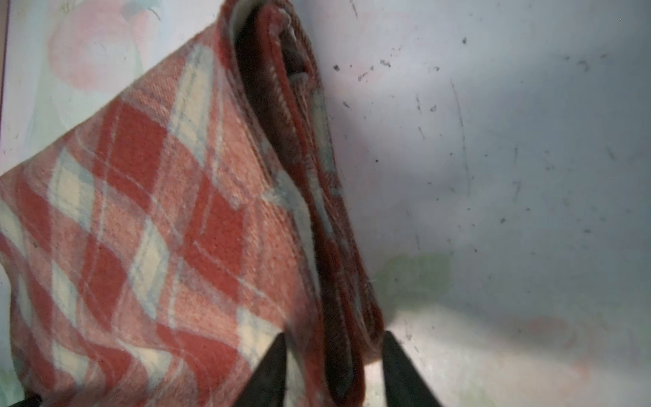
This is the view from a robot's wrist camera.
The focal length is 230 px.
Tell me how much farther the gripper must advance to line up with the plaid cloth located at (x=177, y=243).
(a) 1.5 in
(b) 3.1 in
a
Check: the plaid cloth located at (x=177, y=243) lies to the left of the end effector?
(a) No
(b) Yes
b
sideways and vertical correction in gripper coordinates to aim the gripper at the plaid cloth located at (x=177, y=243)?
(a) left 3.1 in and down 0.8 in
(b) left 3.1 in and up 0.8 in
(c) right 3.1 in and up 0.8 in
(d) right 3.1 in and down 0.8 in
b
